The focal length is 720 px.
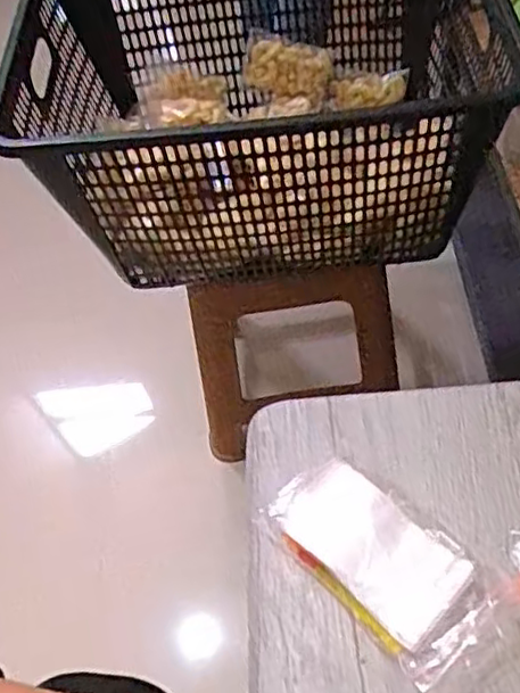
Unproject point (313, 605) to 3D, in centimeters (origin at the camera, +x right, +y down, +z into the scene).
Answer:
(3.4, 16.4, 46.7)

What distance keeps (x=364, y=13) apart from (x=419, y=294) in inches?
28.29

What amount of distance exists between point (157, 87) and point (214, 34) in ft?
0.397

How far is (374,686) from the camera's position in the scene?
1.436 ft

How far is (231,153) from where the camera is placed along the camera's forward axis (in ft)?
2.432

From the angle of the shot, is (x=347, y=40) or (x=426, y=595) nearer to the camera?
(x=426, y=595)

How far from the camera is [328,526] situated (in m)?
0.482

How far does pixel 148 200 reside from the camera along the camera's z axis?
81.4 cm

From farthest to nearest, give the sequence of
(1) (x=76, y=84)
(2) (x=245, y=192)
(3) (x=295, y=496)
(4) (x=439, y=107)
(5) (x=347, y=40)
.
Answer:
(5) (x=347, y=40), (1) (x=76, y=84), (2) (x=245, y=192), (4) (x=439, y=107), (3) (x=295, y=496)

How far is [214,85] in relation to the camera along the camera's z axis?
3.633ft

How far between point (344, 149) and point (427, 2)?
0.431m

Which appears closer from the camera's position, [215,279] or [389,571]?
[389,571]

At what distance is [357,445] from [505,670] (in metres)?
0.169

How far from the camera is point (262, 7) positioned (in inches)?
40.43

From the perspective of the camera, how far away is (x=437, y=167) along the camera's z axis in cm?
78.6

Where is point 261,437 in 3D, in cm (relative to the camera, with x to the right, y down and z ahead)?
(0.1, 6.9, 55.4)

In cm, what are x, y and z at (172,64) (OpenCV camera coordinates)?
(-13.4, -43.2, 109.4)

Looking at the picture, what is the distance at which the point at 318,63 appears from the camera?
1088 millimetres

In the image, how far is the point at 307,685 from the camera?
1.472 feet

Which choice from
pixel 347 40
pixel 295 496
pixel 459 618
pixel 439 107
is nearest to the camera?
pixel 459 618

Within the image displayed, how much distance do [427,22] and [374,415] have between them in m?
0.740

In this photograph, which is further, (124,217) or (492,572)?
(124,217)

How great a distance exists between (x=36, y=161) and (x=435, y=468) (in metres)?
0.511
